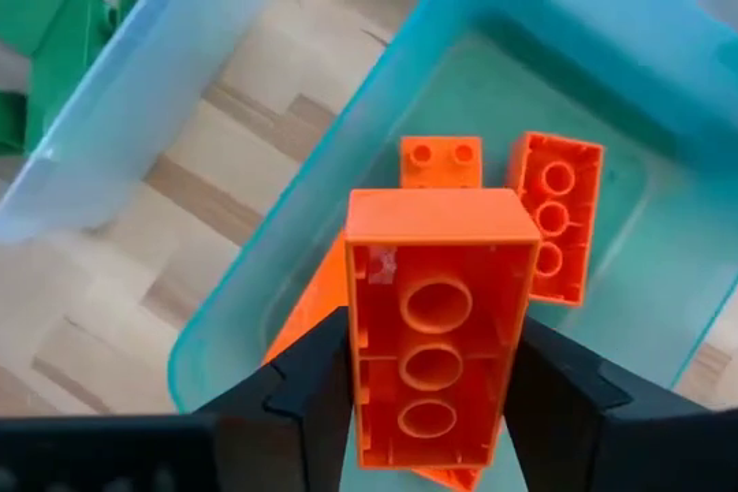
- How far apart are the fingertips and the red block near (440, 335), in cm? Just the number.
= 2.4
